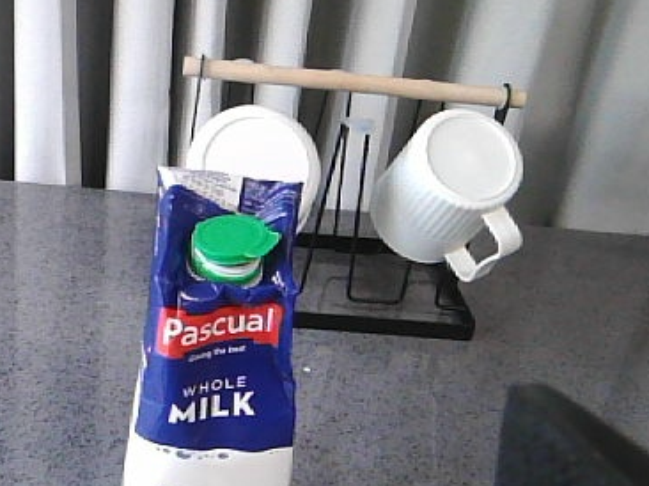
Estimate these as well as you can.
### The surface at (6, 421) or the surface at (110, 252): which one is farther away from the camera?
The surface at (110, 252)

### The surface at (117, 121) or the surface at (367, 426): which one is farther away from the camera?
The surface at (117, 121)

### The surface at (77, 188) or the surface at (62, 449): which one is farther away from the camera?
The surface at (77, 188)

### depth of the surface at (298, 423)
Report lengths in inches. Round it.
~22 in

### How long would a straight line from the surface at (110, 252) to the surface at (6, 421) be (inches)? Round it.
~8 in

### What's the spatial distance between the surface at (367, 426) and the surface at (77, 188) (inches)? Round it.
~15 in

